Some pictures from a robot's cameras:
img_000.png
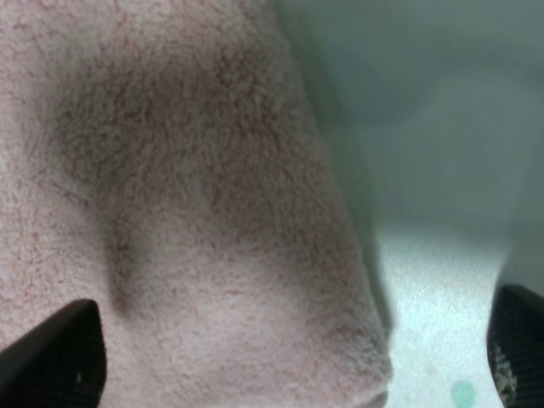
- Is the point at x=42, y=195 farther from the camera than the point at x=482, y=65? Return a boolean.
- True
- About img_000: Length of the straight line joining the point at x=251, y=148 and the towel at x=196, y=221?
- 0.023 metres
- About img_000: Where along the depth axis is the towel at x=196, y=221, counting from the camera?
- 0.122 metres
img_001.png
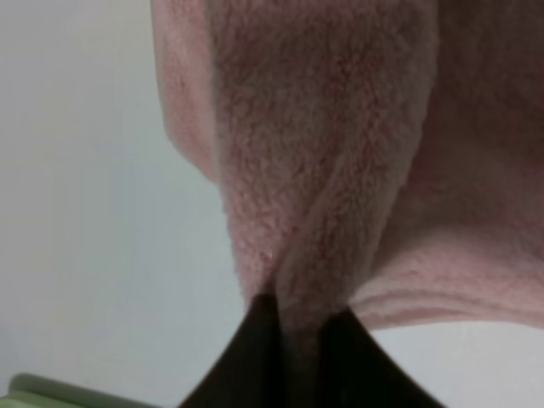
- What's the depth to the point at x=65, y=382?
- 0.327 metres
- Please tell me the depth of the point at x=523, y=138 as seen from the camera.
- 0.151 metres
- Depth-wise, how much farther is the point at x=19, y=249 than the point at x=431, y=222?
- 0.133 metres
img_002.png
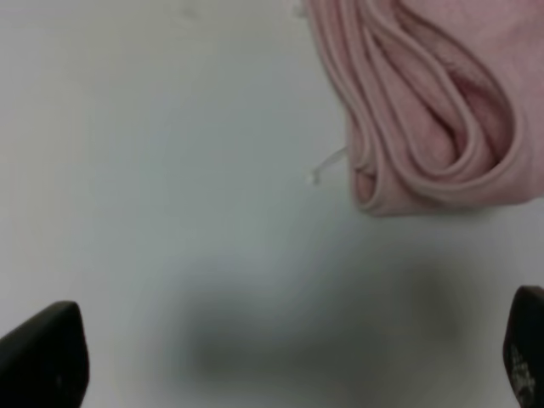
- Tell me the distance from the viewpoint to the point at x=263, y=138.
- 0.264 metres
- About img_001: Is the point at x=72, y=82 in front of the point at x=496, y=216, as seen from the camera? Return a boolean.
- False
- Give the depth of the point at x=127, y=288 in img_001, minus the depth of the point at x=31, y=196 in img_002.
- 0.036 metres
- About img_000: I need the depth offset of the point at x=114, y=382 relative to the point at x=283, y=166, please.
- 0.030 metres
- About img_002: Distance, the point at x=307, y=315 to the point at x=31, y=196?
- 0.142 metres
